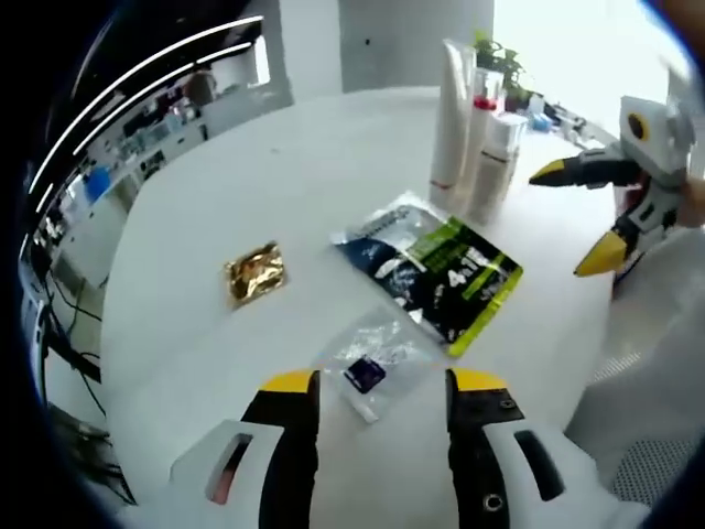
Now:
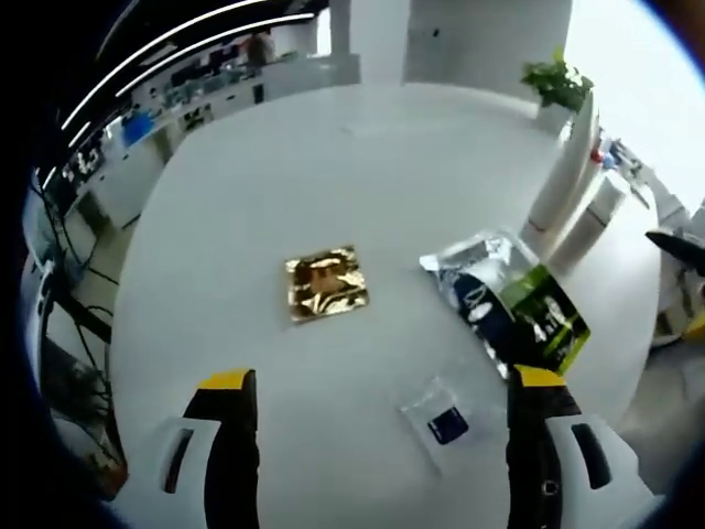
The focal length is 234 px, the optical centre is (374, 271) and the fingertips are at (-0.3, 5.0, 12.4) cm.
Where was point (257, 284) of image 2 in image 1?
[204, 288]
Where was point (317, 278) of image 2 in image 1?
[248, 271]
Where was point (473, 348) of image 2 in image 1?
[383, 300]
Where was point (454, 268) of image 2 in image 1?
[360, 237]
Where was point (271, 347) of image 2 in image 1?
[217, 333]
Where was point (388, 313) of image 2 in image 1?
[306, 286]
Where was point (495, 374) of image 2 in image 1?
[407, 319]
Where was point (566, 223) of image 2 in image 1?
[471, 174]
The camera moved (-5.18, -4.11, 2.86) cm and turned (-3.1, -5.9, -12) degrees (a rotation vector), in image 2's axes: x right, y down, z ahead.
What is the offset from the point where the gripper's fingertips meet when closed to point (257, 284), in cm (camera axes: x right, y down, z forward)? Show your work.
Same point in image 1: (204, 288)
Lens distortion: too large to triangulate
Depth by eye ≈ 18.8 cm
Right of the camera ≈ -10.4 cm
Down from the camera ≈ 1.2 cm
From the fingertips = (right, down, depth) − fingertips = (-10.4, 1.2, 18.8) − (-0.3, 5.0, 12.4) = (-10.1, -3.8, 6.4) cm
Between the fingers? no
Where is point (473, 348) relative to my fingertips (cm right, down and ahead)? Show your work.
Same point in image 1: (383, 300)
Lens distortion: too large to triangulate
Depth by eye ≈ 15.7 cm
Right of the camera ≈ 7.3 cm
Down from the camera ≈ 5.8 cm
From the fingertips = (right, down, depth) − fingertips = (7.3, 5.8, 15.7) − (-0.3, 5.0, 12.4) = (7.6, 0.8, 3.3) cm
Between the fingers? no
